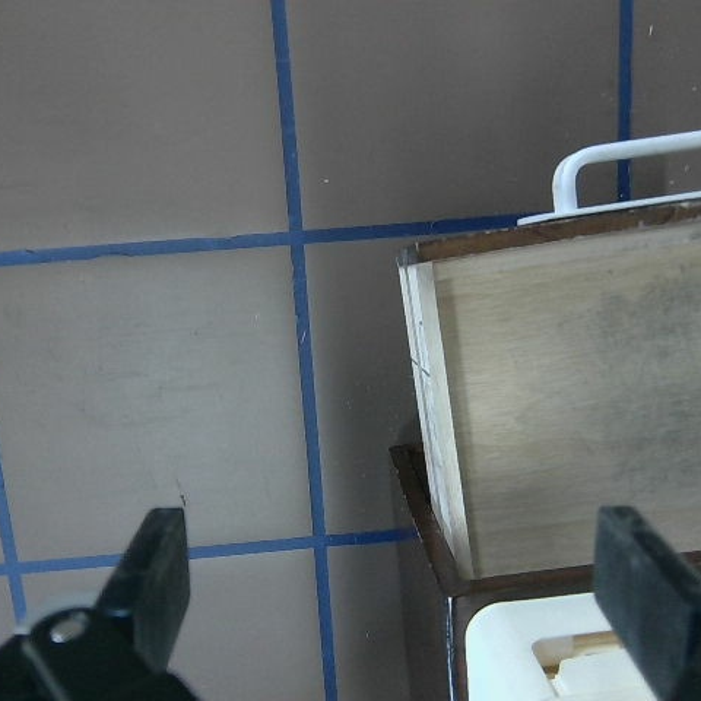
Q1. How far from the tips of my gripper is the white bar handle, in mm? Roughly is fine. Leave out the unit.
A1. 244

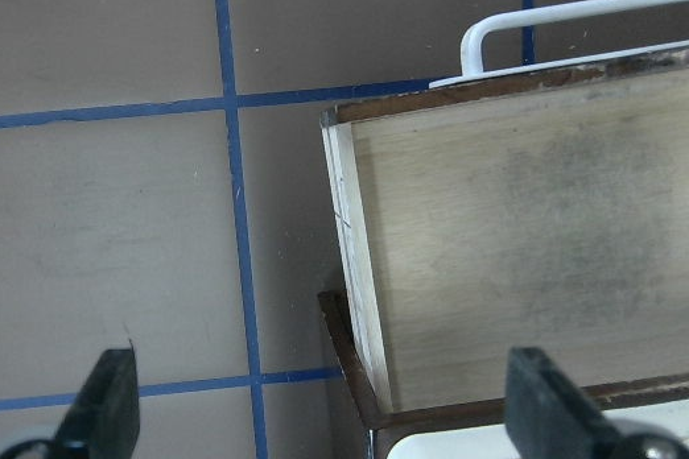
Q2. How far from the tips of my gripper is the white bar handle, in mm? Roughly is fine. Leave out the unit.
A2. 256

